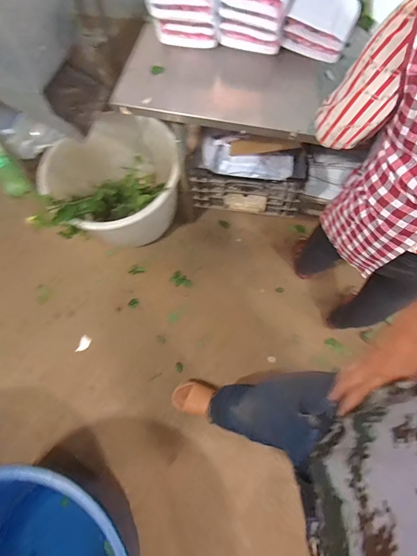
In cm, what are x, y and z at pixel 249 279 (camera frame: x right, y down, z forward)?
(18.2, 0.4, 144.1)

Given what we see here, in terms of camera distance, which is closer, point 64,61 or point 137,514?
point 64,61

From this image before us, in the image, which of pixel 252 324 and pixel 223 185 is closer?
pixel 223 185

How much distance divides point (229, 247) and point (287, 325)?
429mm

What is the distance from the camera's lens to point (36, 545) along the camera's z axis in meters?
1.144

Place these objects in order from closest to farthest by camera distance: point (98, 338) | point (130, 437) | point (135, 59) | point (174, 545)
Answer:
point (135, 59)
point (174, 545)
point (130, 437)
point (98, 338)

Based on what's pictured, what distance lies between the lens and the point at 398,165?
53.4 cm

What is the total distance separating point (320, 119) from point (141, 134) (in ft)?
3.148

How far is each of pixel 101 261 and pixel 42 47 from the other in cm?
83.9

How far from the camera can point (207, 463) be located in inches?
49.13

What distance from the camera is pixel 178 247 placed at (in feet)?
4.864

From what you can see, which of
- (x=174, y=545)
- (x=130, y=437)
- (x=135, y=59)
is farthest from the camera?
(x=130, y=437)

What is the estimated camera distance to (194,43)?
0.907m

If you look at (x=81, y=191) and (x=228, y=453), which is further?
(x=81, y=191)

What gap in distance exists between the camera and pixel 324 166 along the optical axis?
1.175 m

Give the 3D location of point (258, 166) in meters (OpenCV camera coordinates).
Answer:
(0.172, -0.384, 1.089)

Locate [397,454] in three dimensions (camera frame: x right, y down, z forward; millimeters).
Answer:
(168, 156, 295)

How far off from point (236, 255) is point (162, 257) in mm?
340

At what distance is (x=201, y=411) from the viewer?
1174mm

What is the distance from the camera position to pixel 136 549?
1074mm

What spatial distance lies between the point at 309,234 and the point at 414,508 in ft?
4.227

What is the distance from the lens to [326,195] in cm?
120.5

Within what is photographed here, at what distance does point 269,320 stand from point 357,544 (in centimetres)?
108.1
